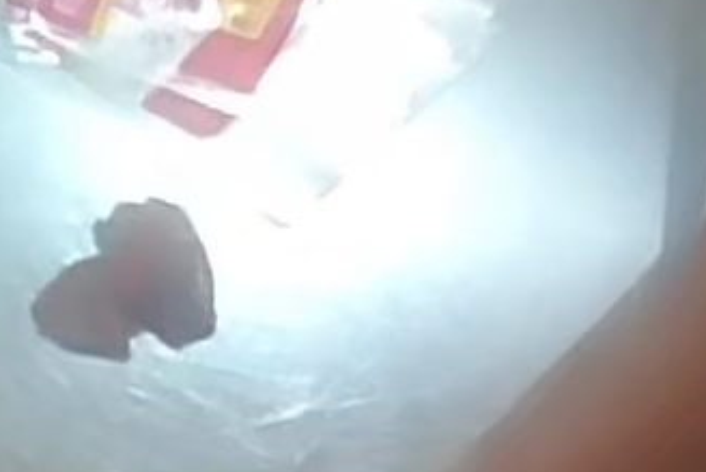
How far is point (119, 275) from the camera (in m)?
0.567
